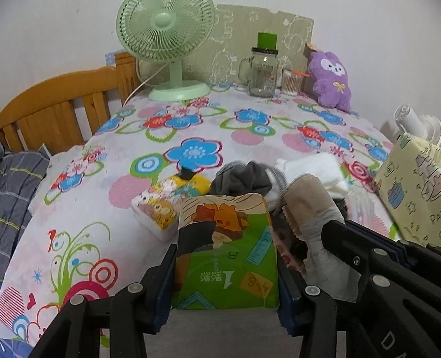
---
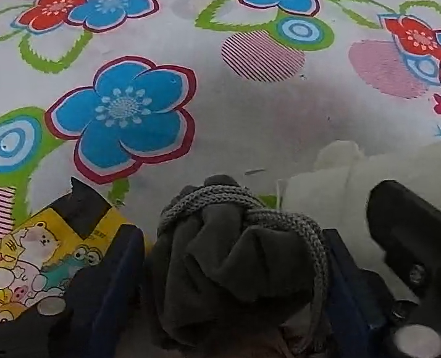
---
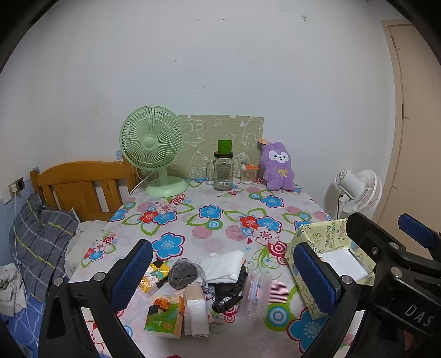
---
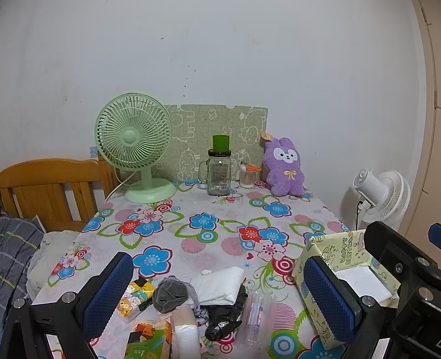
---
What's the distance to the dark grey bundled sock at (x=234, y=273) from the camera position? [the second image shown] About 3.9 inches
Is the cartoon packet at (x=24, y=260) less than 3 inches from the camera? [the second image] No
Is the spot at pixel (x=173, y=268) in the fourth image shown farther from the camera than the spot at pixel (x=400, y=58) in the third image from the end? Yes
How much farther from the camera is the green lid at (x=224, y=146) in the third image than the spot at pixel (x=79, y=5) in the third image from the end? 12.8 inches
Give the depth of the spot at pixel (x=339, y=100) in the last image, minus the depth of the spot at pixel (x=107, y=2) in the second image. 17.7 inches
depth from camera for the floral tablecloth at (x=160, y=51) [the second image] About 9.3 inches
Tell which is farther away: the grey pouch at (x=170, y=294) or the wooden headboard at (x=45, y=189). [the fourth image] The wooden headboard
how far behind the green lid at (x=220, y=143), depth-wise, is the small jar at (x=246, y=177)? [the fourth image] About 3.9 inches
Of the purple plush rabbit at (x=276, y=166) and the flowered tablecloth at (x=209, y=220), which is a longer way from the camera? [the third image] The purple plush rabbit
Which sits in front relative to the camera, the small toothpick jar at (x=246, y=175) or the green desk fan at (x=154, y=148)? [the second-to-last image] The green desk fan
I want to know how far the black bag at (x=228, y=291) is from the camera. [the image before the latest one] About 8.8 inches
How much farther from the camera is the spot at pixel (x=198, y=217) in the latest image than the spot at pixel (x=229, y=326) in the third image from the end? 17.0 inches
